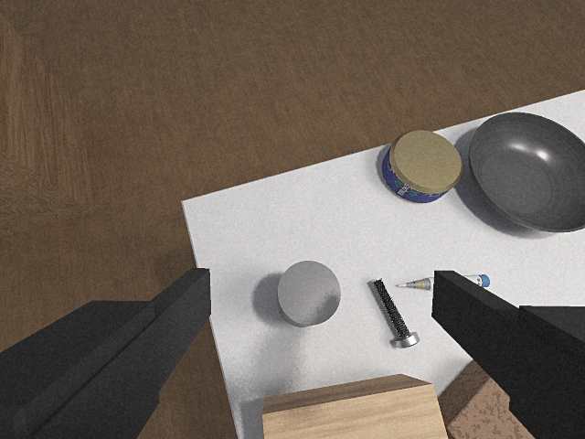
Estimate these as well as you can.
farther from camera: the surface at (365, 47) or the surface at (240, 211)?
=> the surface at (365, 47)
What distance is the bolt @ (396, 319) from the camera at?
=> ~29.2 cm
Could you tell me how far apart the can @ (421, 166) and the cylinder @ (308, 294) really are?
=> ~20.3 cm
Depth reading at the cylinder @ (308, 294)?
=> ~23.6 cm
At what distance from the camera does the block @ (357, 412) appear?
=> ~22.0 cm
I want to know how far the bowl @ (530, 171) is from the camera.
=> ~37.7 cm
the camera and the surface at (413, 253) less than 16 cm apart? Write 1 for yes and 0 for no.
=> 0
